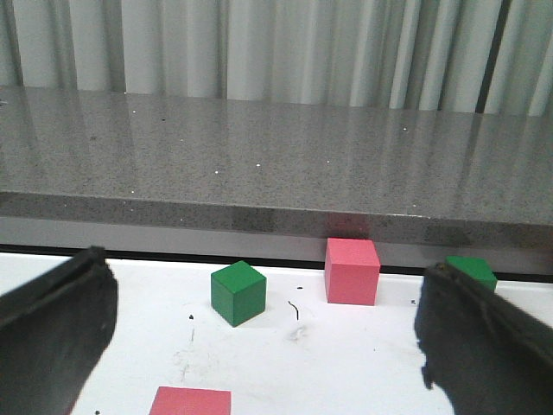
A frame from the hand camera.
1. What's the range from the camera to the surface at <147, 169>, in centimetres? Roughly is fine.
66 cm from the camera.
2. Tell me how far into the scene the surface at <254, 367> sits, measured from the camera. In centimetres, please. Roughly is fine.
Estimated at 44 cm.
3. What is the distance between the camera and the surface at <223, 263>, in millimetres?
602 mm or so.
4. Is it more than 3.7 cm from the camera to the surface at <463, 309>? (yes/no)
yes
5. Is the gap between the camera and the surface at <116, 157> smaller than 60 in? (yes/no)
yes
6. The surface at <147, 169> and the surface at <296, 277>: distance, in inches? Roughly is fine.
~11 in
